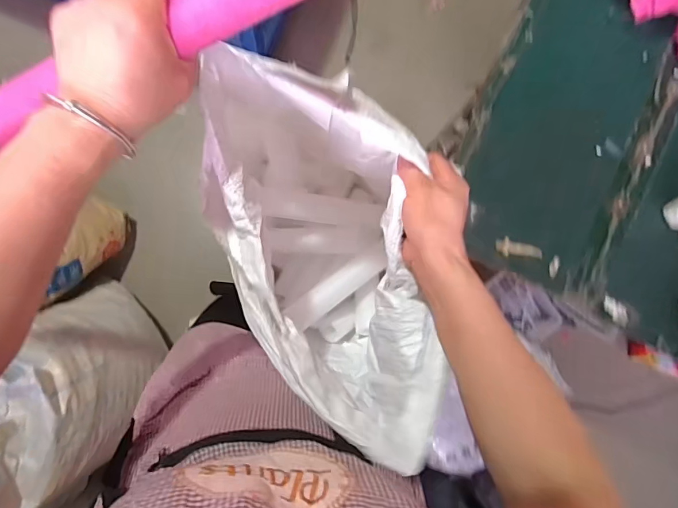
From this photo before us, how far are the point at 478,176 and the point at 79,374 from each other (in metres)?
0.80

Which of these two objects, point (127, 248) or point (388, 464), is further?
point (127, 248)

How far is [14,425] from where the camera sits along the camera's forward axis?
0.73m

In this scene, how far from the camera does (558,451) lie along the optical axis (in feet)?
1.01

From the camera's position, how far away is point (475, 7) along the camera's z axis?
4.518ft

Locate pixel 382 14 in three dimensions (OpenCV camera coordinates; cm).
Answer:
(13.5, -74.3, 130.0)

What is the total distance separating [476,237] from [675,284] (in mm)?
336

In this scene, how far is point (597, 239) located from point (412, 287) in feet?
1.25

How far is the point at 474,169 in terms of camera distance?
2.009 feet

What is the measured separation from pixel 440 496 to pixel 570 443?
113.4cm

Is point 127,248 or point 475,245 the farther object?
point 127,248

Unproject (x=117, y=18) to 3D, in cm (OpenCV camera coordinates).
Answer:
(-14.0, -14.9, 26.4)

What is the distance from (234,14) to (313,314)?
0.43 metres

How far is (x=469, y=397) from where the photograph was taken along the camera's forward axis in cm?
36.0

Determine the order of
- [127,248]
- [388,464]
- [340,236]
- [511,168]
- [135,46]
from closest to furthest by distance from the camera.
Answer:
[135,46] < [388,464] < [511,168] < [340,236] < [127,248]

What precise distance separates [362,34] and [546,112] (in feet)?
2.79

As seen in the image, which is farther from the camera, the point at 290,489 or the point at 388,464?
the point at 388,464

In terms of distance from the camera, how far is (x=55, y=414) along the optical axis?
2.410ft

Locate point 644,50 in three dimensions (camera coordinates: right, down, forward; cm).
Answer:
(47.9, -31.9, 65.6)

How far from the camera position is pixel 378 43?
51.03 inches

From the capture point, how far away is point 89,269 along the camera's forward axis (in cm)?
102.5

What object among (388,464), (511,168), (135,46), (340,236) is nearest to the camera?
(135,46)

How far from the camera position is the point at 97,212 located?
1.03 meters
